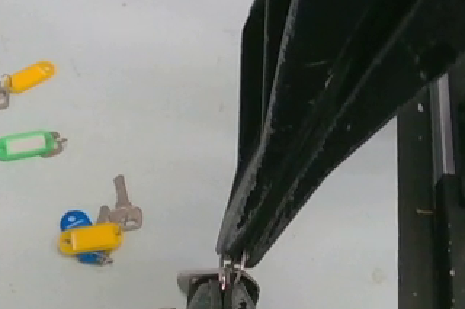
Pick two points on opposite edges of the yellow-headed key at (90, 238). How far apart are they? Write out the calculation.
Physical size ≈ 4.8 cm
Edge pixels: (58, 243), (121, 235)
Size in pixels = √((121 - 58)² + (243 - 235)²) = 64 px
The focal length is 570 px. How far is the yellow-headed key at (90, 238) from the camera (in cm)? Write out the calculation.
Depth = focal length × physical size / size in pixels = 570 × 4.8 / 64 = 42.8 cm
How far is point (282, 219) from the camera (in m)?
0.159
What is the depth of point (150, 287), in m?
0.422
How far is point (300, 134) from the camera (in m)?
0.142
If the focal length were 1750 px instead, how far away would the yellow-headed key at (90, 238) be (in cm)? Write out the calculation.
Depth = focal length × physical size / size in pixels = 1750 × 4.8 / 64 = 131.2 cm
